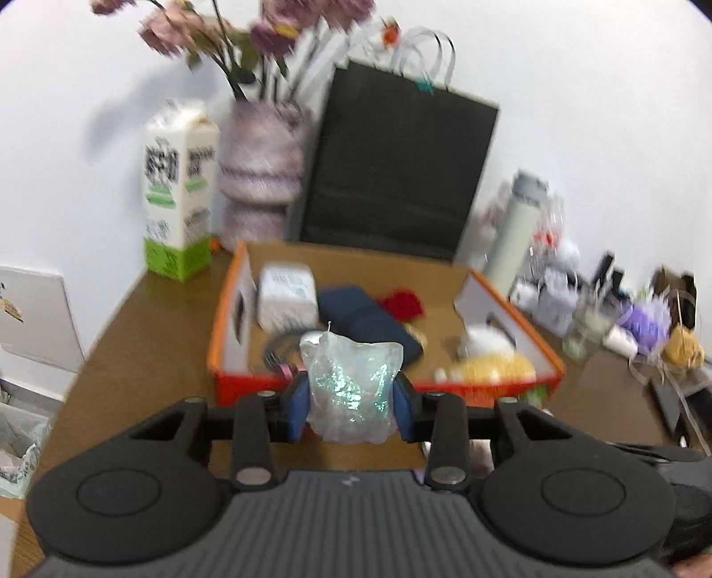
Depth reading at point (321,292), in cm? Approx. 39.6cm
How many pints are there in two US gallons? There are 16 US pints in two US gallons.
what depth is point (488,105) at
Answer in cm. Approx. 41.1cm
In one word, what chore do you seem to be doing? Tidying
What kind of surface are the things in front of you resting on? They're on a brown tabletop.
what depth is point (220,181) at
Answer in cm. Approx. 43.4cm
Can you tell me which is farther away, the open orange box @ (223,320) or point (398,228)? Point (398,228)
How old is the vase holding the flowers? I can't tell the vase's age from a photo.
